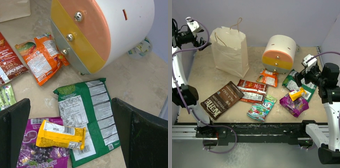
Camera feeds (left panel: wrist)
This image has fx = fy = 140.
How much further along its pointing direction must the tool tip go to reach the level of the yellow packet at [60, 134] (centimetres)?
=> That'd be 4.0 centimetres.
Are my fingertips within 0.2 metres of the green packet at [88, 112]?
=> No.
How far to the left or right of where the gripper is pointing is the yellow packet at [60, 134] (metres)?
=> 0.027 metres to the left, more or less.
